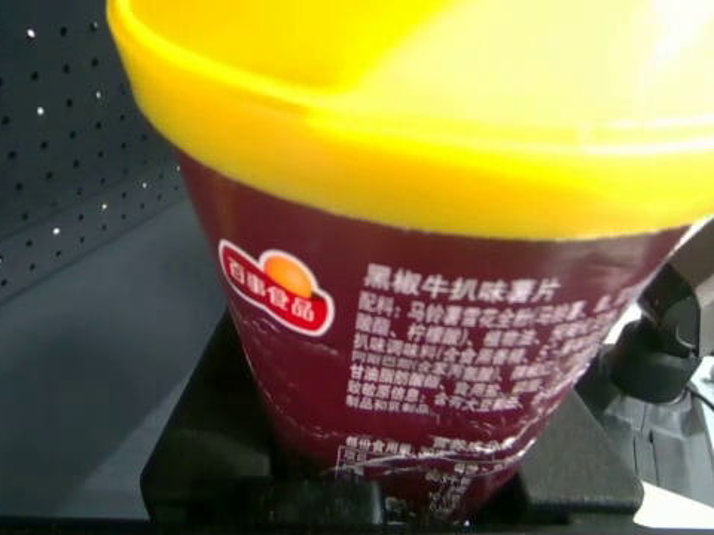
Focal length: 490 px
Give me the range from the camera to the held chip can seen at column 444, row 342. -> 4.7 cm
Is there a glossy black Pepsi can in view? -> no
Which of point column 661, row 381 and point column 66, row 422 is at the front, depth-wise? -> point column 66, row 422
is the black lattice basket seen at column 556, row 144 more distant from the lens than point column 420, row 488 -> not in view
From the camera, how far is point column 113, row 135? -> 38.0 cm
